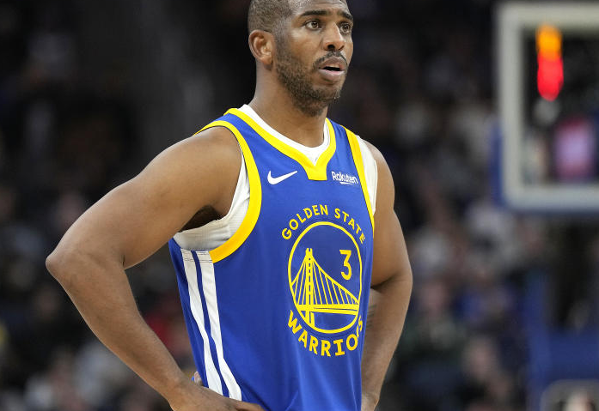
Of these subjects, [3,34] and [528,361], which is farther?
[3,34]

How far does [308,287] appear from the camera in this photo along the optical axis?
787 centimetres

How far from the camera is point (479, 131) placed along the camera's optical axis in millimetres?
30249

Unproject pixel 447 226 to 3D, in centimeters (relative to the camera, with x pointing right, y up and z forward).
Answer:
(156, -22, 2798)

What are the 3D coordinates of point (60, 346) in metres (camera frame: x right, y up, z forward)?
(-2.18, -1.29, 24.22)

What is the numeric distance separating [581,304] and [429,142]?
9.17 meters

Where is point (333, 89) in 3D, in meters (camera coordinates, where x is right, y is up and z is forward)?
(0.10, 0.35, 8.03)

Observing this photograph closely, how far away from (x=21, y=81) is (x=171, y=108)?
2.54 meters

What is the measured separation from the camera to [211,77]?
3286cm

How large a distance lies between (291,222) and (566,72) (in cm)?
1219

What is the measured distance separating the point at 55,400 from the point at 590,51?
5.59 meters

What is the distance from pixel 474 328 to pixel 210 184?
17.7m

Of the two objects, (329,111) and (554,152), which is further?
(329,111)

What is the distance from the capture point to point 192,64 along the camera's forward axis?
32.9m

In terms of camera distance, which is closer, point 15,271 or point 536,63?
point 536,63

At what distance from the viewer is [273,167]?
7.99 meters

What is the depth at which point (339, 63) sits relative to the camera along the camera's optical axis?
7.97 meters

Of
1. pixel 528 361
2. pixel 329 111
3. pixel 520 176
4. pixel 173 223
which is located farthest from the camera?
pixel 329 111

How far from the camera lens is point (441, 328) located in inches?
982

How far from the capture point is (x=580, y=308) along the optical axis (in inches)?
833

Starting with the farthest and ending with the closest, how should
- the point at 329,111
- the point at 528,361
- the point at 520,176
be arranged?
the point at 329,111
the point at 528,361
the point at 520,176

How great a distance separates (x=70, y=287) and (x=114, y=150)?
2358 centimetres

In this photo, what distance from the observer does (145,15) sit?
3347 cm
